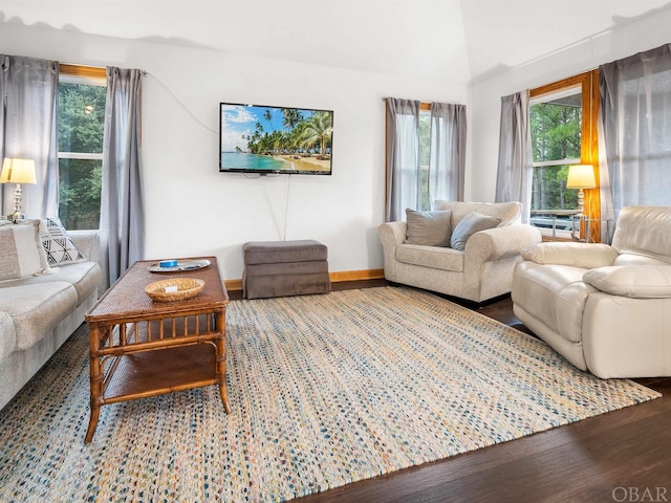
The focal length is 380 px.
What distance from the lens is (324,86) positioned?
13.8 feet

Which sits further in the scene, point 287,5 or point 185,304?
point 287,5

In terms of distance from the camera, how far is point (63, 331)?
2117 mm

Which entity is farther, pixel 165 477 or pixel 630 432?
pixel 630 432

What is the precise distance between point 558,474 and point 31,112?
14.1 feet

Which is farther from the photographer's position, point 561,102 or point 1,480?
point 561,102

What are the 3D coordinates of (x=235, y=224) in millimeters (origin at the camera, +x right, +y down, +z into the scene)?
(-1042, -278, 3971)

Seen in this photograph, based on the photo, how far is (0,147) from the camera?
3.15 metres

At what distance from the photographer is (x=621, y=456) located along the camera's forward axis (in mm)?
1343

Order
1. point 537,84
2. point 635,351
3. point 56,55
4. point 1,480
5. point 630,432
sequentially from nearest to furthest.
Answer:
1. point 1,480
2. point 630,432
3. point 635,351
4. point 56,55
5. point 537,84

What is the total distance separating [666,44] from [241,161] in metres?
3.64

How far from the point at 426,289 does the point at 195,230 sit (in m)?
2.37

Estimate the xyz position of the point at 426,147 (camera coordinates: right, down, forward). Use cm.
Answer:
(110, -126, 462)

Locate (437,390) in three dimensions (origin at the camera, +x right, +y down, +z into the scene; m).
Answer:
(0.49, 0.66, 1.82)

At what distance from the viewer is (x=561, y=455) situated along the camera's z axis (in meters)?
1.35

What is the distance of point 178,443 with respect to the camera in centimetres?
141

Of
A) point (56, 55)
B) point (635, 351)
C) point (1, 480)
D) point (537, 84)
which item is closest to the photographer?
point (1, 480)

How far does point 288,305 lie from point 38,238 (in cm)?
180

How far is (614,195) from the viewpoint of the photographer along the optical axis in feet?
10.8

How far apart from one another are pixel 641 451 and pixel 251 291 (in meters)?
2.86

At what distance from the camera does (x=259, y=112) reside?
12.7 ft

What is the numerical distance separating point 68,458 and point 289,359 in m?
1.07

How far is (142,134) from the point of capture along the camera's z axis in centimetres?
360
